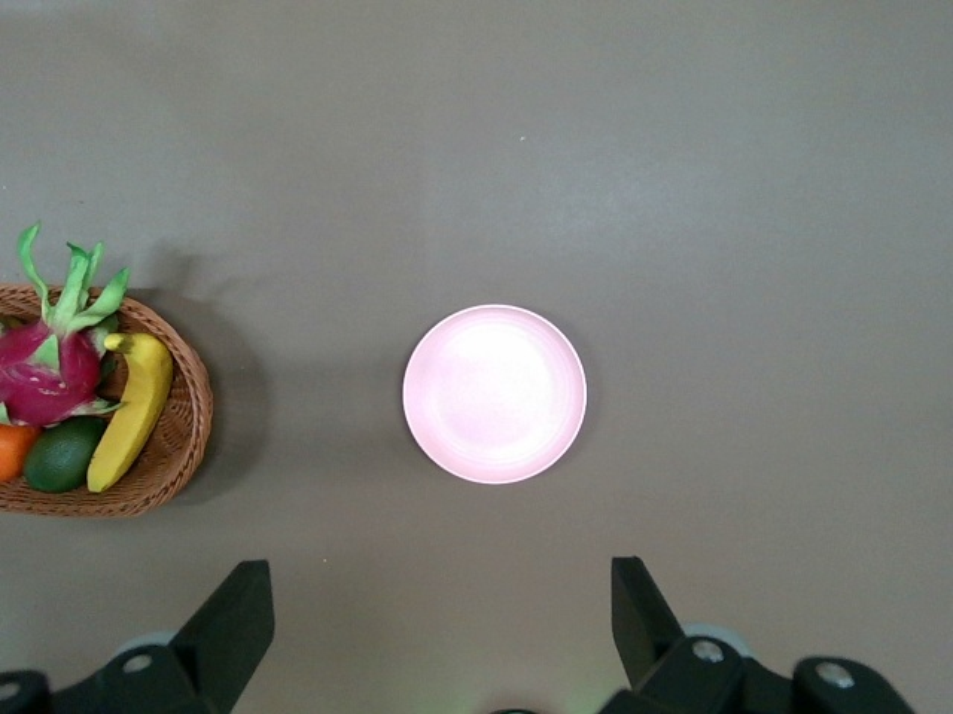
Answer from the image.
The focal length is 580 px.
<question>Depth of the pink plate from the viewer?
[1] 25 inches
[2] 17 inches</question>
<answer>[1]</answer>
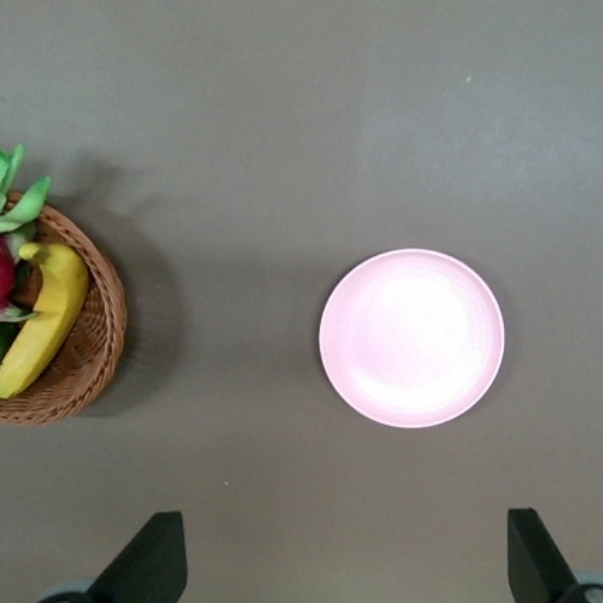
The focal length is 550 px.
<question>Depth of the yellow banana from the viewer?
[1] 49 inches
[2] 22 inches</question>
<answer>[2]</answer>
